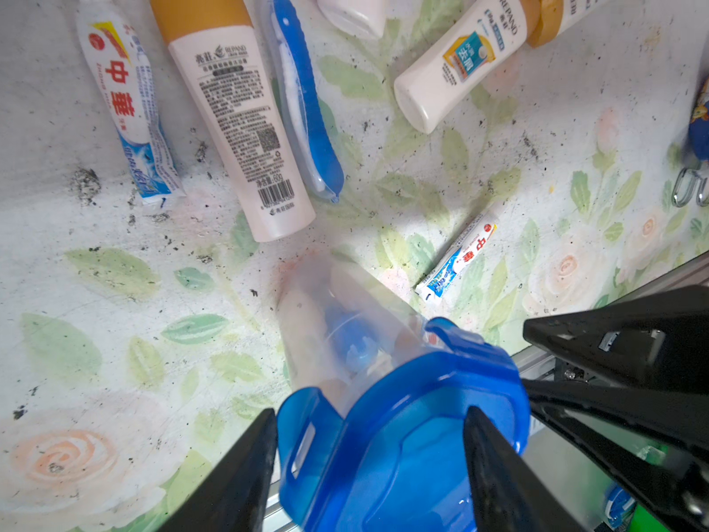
how far should the hand go to the side and up or down to be in front of the toothpaste tube seen at column 113, row 50
Reply in plain English.
To center the toothpaste tube seen at column 113, row 50 on the tool axis, the gripper moves 12.2 cm left and 10.6 cm up.
Would a 5 cm advance of the TCP along its approach vector fall short of the toothpaste tube seen at column 113, row 50?
Yes
